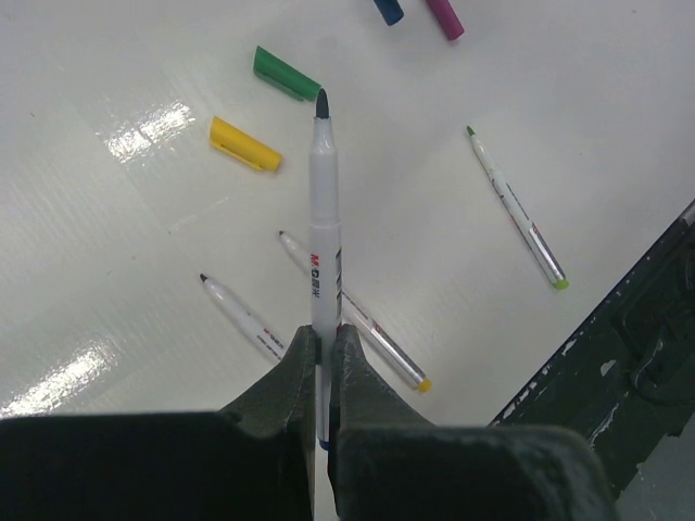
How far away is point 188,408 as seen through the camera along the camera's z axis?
0.217m

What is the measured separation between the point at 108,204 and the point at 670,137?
0.448 m

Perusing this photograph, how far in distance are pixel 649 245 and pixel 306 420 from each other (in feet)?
1.244

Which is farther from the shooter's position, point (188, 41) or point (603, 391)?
point (603, 391)

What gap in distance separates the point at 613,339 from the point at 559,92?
197mm

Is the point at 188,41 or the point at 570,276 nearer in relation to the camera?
the point at 188,41

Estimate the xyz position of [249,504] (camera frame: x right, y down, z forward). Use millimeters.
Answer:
(-12, 27, 47)

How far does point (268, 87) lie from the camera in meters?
0.248

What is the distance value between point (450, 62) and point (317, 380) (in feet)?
0.862

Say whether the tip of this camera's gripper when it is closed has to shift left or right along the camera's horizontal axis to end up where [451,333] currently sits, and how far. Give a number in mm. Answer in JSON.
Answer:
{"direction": "right", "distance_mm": 72}

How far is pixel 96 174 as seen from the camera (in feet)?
0.695

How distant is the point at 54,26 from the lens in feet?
0.691

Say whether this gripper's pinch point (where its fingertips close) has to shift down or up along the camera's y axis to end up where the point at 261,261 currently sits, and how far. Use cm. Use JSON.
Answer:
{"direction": "up", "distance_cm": 2.7}

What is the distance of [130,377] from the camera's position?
0.209 m

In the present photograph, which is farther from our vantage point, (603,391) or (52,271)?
(603,391)

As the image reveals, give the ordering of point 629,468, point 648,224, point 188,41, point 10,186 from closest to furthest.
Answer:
point 10,186
point 188,41
point 629,468
point 648,224

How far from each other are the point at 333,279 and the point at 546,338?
0.767ft

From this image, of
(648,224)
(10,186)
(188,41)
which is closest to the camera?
(10,186)

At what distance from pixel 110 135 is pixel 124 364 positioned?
0.117 meters

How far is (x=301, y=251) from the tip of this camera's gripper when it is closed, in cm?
10.1

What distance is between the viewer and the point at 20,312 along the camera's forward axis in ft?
0.642

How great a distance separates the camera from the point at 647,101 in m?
0.368

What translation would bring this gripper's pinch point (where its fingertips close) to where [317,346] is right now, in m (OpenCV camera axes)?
(-0.002, 0.000, -0.023)

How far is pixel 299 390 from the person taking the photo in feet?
0.295

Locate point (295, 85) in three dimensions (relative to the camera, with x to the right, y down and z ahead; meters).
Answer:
(-0.033, -0.104, 0.245)

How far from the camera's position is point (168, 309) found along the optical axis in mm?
218

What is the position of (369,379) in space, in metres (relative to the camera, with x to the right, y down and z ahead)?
(0.004, 0.026, 0.096)
